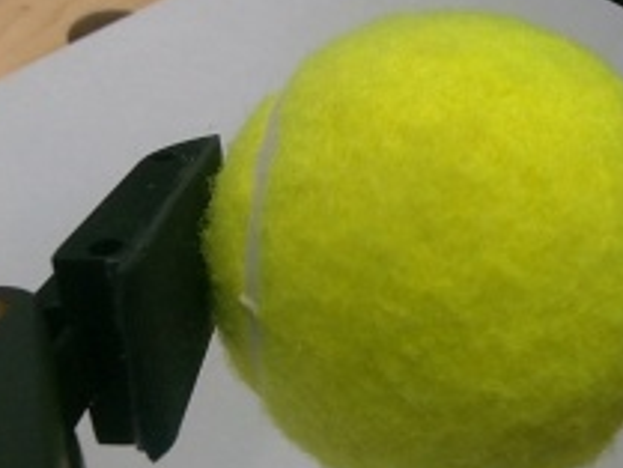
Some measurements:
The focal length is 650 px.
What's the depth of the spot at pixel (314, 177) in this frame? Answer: ~3.1 inches.
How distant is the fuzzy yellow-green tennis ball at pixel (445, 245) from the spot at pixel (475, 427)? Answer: ~0.9 inches.
